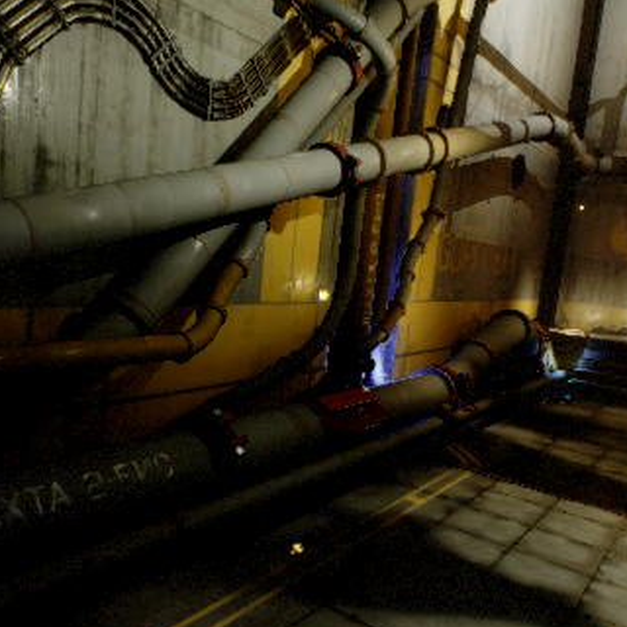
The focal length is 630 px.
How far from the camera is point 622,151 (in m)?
18.8

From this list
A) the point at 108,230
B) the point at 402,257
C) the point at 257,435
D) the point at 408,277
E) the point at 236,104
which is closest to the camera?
the point at 108,230

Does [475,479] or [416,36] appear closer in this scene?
[475,479]

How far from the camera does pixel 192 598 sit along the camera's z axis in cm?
466

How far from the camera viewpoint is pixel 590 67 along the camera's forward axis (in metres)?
19.0

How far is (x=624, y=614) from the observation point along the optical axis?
17.2 feet

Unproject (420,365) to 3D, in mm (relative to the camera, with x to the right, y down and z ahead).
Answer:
(2179, 1108, 13167)

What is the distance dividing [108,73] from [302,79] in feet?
10.6

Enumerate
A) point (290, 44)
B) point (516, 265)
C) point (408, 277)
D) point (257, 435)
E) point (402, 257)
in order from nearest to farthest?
1. point (257, 435)
2. point (290, 44)
3. point (408, 277)
4. point (402, 257)
5. point (516, 265)

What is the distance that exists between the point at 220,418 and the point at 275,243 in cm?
318

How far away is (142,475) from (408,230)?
7856mm

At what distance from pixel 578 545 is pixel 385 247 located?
245 inches

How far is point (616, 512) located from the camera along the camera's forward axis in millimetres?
7598

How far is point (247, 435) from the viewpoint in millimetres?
6712

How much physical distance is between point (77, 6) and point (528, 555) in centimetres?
664

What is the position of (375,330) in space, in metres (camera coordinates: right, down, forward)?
(0.96, 0.29, 10.09)

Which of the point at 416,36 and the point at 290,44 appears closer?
the point at 290,44

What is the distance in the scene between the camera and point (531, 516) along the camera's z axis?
719 cm

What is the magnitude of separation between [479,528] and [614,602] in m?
1.50

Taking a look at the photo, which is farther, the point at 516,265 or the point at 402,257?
the point at 516,265

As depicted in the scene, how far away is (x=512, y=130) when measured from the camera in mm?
12089

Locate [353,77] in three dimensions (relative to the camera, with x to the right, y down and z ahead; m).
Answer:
(0.49, -3.01, 8.25)

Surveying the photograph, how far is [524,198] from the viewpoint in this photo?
56.4ft
